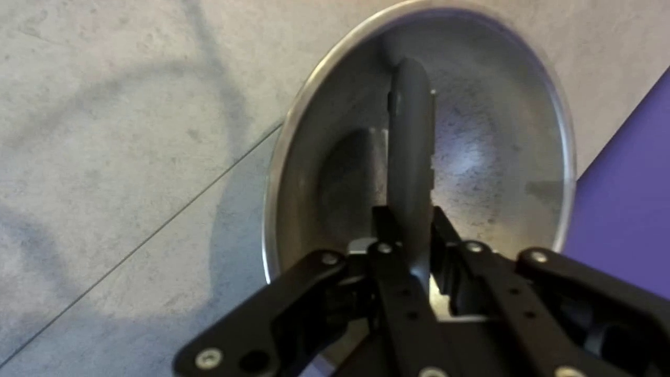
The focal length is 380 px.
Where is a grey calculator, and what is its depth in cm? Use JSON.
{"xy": [412, 142], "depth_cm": 15.0}
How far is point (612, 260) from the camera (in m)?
0.342
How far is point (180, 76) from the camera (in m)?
0.194
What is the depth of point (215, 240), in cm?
21.6
